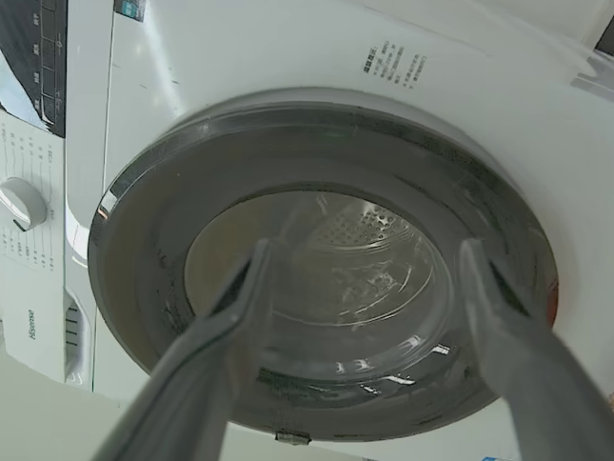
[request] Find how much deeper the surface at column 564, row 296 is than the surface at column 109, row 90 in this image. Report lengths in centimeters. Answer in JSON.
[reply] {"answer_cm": 7.3}
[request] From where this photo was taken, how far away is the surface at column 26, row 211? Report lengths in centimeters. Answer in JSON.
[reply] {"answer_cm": 51.6}
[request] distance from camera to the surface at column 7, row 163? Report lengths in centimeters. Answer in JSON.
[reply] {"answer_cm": 51.1}
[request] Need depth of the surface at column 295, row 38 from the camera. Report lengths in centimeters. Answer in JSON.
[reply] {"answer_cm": 38.7}
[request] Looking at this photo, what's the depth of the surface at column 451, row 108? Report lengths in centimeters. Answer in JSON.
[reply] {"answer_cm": 40.4}
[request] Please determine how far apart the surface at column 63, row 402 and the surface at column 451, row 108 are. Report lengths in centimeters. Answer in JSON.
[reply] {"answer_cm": 138.8}
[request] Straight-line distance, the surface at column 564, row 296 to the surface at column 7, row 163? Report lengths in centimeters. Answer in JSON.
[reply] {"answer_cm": 61.5}
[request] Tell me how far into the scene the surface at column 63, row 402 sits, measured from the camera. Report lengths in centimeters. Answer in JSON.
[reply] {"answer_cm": 137.7}
